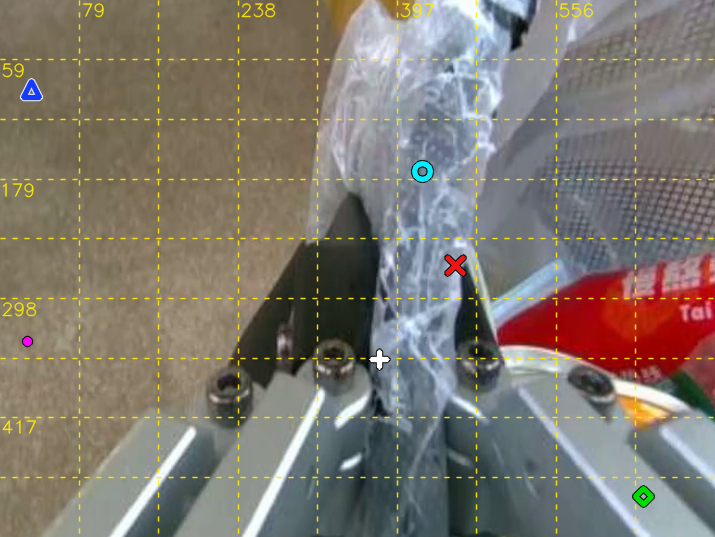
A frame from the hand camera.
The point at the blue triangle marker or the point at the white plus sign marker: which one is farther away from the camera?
the point at the blue triangle marker

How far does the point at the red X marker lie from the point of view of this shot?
4.1 in

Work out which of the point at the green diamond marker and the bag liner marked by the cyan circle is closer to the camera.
the point at the green diamond marker

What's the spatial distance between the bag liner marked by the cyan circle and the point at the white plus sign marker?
1.1 in

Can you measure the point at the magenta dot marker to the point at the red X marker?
18.8 in

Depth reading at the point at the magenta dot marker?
17.9 in

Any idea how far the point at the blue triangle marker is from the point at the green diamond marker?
27.2 in

